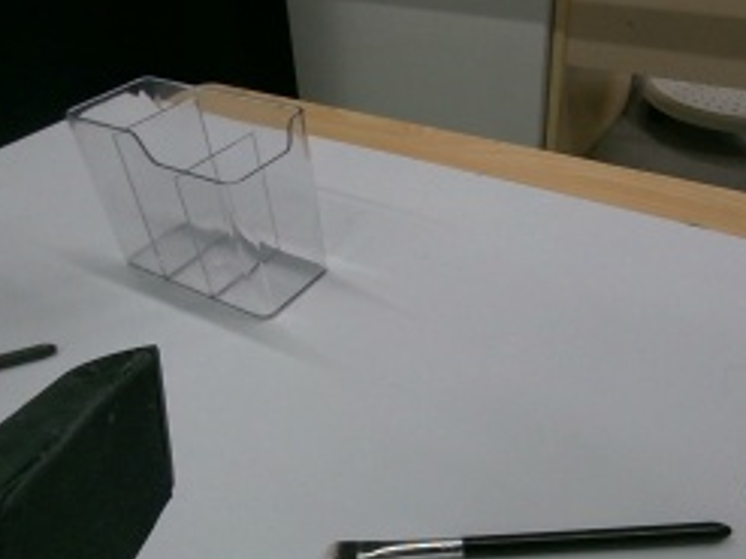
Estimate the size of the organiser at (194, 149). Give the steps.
True span ≈ 15.3 cm
Opposite edges: (170, 82), (268, 316)
Span in the image = √((268 - 170)² + (316 - 82)²) = 254 px
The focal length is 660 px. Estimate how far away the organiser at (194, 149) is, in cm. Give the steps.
Depth = focal length · true span / span in the image = 660 · 15.3 / 254 = 39.8 cm
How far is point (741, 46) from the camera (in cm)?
126.0
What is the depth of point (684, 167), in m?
1.703
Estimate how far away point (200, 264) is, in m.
0.370
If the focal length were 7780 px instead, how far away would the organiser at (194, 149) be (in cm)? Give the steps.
Depth = focal length · true span / span in the image = 7780 · 15.3 / 254 = 468.6 cm
